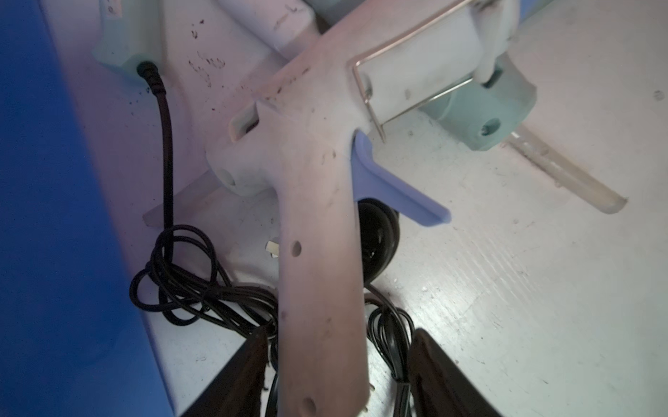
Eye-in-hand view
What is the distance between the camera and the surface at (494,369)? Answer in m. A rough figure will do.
The z-distance from the camera to the surface at (494,369) is 0.16 m.
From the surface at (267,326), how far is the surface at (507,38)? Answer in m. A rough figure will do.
A string stretched from the surface at (267,326) to the surface at (507,38) would measure 0.18 m.
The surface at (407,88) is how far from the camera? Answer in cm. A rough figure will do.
The camera sees the surface at (407,88) at a depth of 9 cm.
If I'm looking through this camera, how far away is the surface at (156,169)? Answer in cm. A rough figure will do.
The camera is separated from the surface at (156,169) by 16 cm.
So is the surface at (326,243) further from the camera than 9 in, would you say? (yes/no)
No.
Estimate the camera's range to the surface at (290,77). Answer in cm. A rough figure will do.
The depth of the surface at (290,77) is 10 cm.
